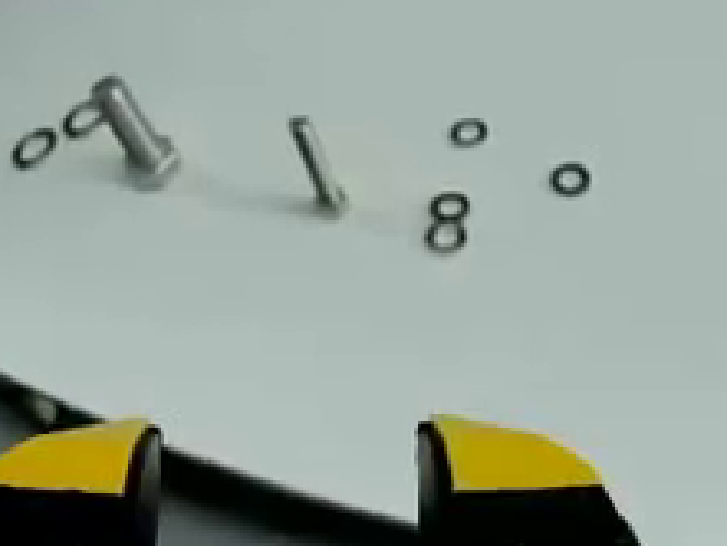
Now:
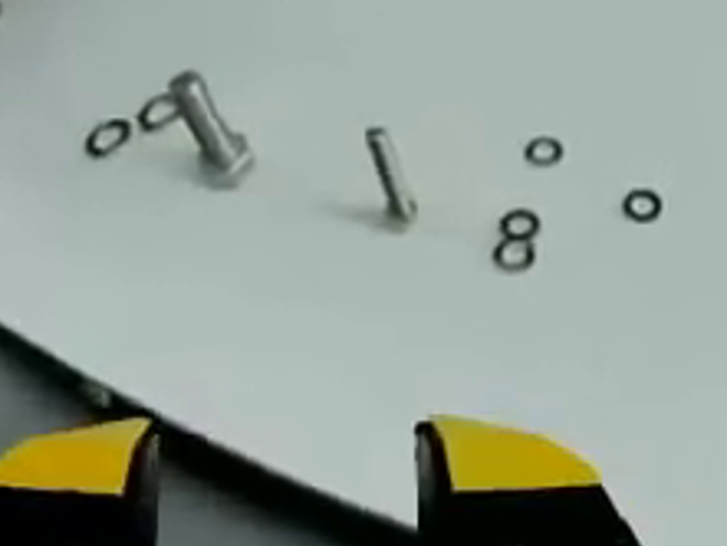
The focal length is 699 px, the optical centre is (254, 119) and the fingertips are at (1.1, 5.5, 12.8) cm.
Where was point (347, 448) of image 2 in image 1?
[278, 444]
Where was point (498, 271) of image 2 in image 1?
[430, 254]
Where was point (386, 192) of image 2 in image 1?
[314, 182]
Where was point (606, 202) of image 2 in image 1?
[534, 178]
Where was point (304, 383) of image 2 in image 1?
[243, 380]
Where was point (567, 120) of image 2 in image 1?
[493, 104]
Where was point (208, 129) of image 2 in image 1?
[133, 133]
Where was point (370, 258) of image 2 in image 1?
[300, 251]
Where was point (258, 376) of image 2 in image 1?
[197, 376]
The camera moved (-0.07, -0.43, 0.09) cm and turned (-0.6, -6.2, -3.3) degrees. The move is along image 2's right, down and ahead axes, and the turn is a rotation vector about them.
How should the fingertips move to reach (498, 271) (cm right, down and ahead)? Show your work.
Match in image 1: (430, 254)
Lens distortion: too large to triangulate
Depth ≈ 29.3 cm
Right of the camera ≈ 10.9 cm
Down from the camera ≈ 6.8 cm
Offset = (right, down, depth) - fingertips = (10.9, 6.8, 29.3) - (1.1, 5.5, 12.8) = (9.8, 1.3, 16.5) cm
Between the fingers? no
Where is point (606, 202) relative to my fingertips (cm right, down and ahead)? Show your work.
Match in image 1: (534, 178)
Lens distortion: too large to triangulate
Depth ≈ 29.6 cm
Right of the camera ≈ 16.5 cm
Down from the camera ≈ 3.9 cm
Offset = (right, down, depth) - fingertips = (16.5, 3.9, 29.6) - (1.1, 5.5, 12.8) = (15.4, -1.6, 16.8) cm
Between the fingers? no
